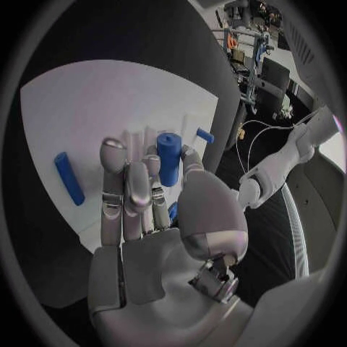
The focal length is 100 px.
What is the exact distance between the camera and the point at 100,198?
4.69 inches

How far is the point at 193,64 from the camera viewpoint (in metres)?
0.13

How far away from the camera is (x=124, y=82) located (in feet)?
0.27

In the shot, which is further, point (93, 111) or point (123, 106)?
point (123, 106)

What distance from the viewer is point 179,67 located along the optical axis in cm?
11.9

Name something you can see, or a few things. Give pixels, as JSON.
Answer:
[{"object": "blue bar", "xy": [69, 177]}, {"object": "blue cylinder", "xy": [168, 158]}]

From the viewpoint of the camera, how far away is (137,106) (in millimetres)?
105

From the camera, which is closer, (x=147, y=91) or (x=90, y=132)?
(x=90, y=132)

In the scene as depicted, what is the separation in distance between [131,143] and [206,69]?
0.21 metres

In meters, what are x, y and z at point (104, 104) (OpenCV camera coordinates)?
(-0.068, -0.057, 0.078)

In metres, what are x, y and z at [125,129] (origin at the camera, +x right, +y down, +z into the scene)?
(-0.055, -0.043, 0.107)

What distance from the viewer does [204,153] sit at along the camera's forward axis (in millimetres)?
351

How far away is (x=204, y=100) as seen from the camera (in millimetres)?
197

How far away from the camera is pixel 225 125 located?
42.9 centimetres

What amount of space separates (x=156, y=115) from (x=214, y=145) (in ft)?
1.16

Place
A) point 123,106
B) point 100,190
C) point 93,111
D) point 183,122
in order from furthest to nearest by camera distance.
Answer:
point 183,122 > point 100,190 > point 123,106 > point 93,111

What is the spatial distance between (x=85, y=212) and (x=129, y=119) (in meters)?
0.12

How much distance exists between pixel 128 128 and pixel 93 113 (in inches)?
1.75
